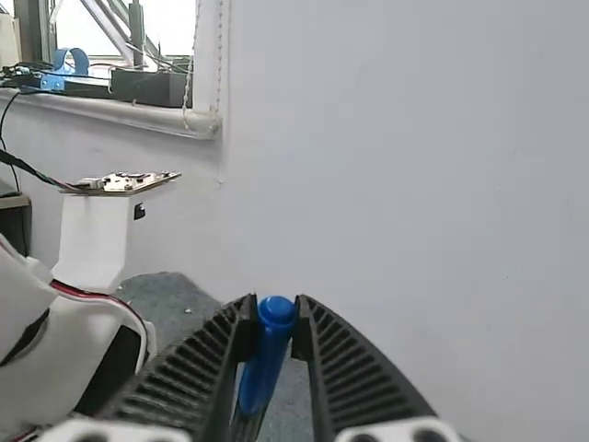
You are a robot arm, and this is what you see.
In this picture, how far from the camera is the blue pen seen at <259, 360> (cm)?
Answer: About 12.6 cm
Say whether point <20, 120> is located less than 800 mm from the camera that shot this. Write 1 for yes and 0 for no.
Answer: 0
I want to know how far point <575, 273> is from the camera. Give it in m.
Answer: About 0.353 m
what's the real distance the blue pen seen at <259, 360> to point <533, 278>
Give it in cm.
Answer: About 33.1 cm
